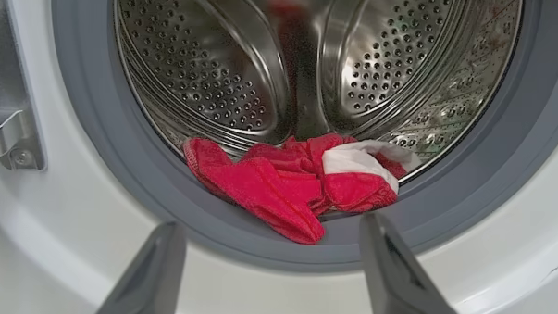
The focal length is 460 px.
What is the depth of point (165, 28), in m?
0.574
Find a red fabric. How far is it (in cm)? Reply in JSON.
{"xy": [274, 183], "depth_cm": 36.1}
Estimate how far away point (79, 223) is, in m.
0.310
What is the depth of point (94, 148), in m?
0.285
